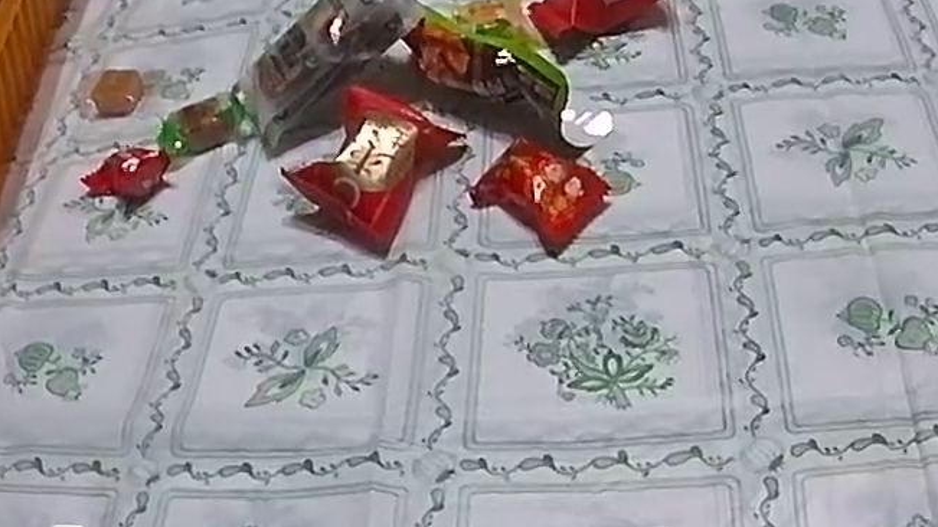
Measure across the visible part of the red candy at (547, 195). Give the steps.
True size ~ 4.0 cm
Opposite edges: (497, 161), (585, 221)
Size in pixels = sqrt((585 - 497)**2 + (221 - 161)**2) = 107 px
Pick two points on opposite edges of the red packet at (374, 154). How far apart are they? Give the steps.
True size ~ 5.5 cm
Opposite edges: (328, 222), (408, 106)
Size in pixels = sqrt((408 - 328)**2 + (222 - 106)**2) = 141 px
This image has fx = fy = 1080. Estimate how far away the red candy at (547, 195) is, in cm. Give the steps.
Distance from the camera = focal length * true size / size in pixels = 1080 * 4.0 / 107 = 40.4 cm
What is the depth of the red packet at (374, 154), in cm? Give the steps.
Distance from the camera = focal length * true size / size in pixels = 1080 * 5.5 / 141 = 42.1 cm
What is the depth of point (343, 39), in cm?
43.4
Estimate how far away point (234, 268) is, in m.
0.417
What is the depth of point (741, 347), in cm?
33.8
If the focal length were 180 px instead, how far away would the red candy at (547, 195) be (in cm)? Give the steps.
Distance from the camera = focal length * true size / size in pixels = 180 * 4.0 / 107 = 6.7 cm
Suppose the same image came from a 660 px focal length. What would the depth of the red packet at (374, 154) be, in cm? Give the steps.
Distance from the camera = focal length * true size / size in pixels = 660 * 5.5 / 141 = 25.7 cm
